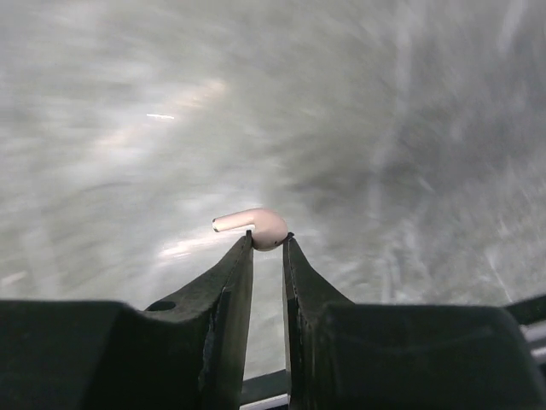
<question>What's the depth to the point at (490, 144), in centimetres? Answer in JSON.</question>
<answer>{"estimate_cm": 17.2}</answer>
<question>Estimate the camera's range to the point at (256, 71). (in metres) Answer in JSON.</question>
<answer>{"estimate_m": 0.173}</answer>
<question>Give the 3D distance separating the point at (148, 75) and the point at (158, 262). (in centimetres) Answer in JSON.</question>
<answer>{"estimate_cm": 11.3}</answer>
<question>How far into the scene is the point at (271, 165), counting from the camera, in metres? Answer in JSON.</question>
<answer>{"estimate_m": 0.187}</answer>
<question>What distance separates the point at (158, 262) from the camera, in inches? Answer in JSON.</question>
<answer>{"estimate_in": 8.4}</answer>
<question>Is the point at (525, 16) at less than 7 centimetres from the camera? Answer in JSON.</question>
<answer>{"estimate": false}</answer>
